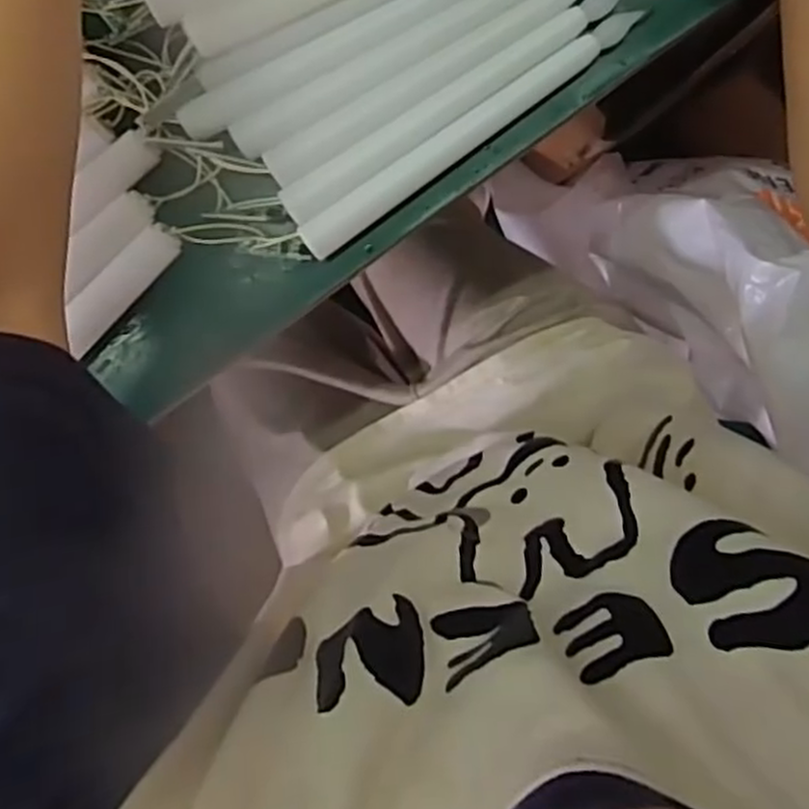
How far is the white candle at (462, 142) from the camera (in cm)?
33.1
